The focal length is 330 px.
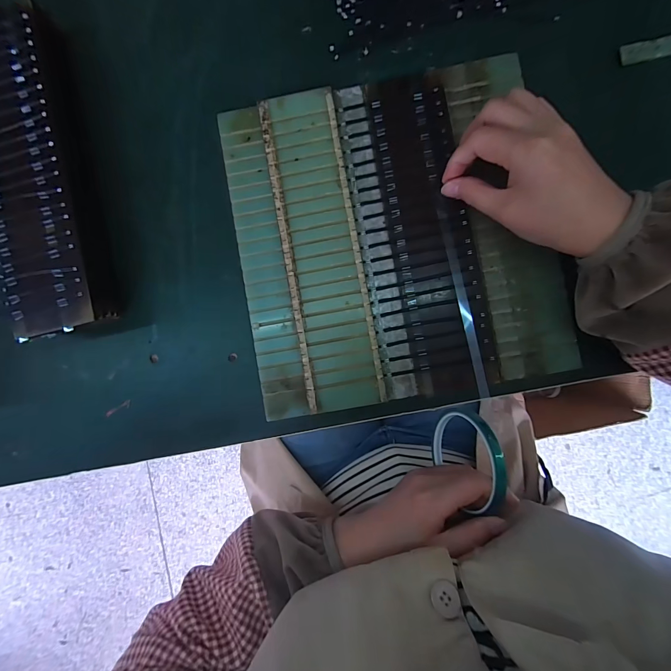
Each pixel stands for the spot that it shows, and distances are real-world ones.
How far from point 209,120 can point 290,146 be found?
0.256 ft

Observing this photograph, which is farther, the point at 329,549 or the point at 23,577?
the point at 23,577

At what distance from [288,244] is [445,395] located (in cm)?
17.9

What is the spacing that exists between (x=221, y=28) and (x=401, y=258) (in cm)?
26.6

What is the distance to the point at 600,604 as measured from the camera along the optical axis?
0.170 metres

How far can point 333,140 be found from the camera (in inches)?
10.80

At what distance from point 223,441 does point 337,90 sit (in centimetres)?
31.4

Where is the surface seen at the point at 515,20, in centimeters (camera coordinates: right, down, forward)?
(15.3, -26.8, 27.8)

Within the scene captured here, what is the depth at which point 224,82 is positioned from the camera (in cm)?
28.9

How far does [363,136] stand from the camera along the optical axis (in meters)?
0.279

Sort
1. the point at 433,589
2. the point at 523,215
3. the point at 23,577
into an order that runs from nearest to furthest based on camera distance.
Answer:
the point at 433,589, the point at 523,215, the point at 23,577

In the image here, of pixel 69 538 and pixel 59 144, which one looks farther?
pixel 69 538

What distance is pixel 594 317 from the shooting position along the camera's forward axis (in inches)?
9.33

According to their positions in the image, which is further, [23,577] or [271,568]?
[23,577]

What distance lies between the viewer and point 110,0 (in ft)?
1.003

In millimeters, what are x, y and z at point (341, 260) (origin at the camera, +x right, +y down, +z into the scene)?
(5, -62, 273)

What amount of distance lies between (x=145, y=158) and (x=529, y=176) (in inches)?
12.22

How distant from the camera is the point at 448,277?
0.270 meters

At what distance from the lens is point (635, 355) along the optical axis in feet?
0.782

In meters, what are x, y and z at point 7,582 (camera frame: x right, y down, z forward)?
(-1.038, 0.780, 1.036)

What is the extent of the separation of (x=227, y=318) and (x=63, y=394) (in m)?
0.160

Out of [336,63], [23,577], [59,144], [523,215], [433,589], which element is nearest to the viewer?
[433,589]

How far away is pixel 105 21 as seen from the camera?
0.303 meters
